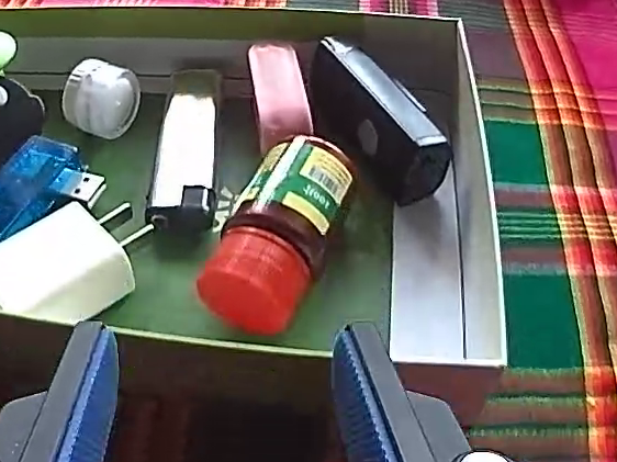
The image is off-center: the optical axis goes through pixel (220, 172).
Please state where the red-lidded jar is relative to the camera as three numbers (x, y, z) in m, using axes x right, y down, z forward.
[0.013, 0.022, 0.180]
